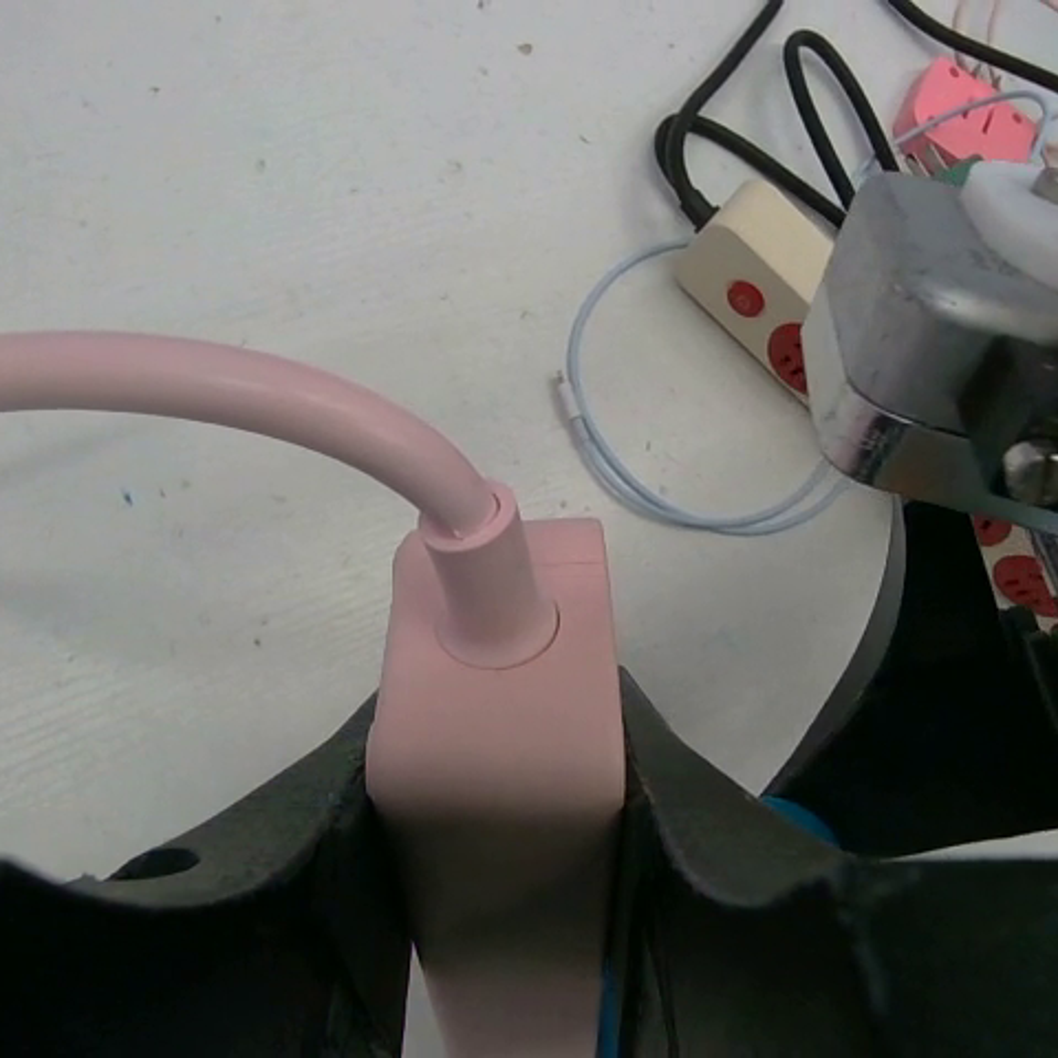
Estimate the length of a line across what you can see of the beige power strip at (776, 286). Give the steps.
Actual size ≈ 5.1 cm
Endpoints: (732, 334), (825, 236)
Size in the image = √((825 - 732)² + (334 - 236)²) = 135 px
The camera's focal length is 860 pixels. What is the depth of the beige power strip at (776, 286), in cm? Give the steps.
Distance = focal length · actual size / size in the image = 860 · 5.1 / 135 = 32.5 cm
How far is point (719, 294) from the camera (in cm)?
34.4
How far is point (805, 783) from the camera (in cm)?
19.2
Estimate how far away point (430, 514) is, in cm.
8.7
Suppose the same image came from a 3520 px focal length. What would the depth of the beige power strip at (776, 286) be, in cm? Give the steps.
Distance = focal length · actual size / size in the image = 3520 · 5.1 / 135 = 133.0 cm
